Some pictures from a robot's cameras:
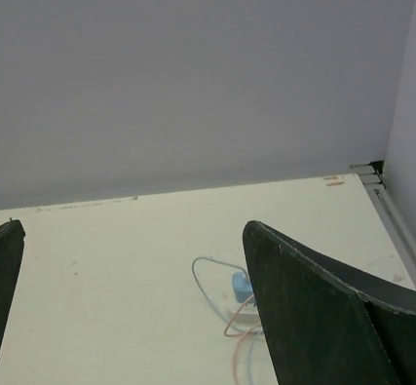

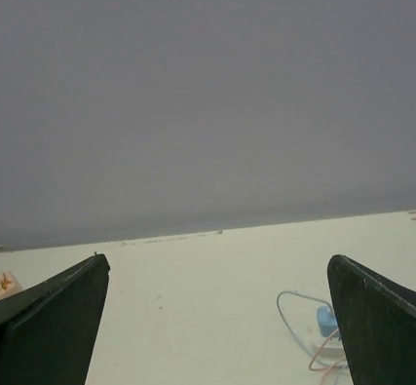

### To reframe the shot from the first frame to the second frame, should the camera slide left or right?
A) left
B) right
A

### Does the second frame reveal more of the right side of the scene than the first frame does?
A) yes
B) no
B

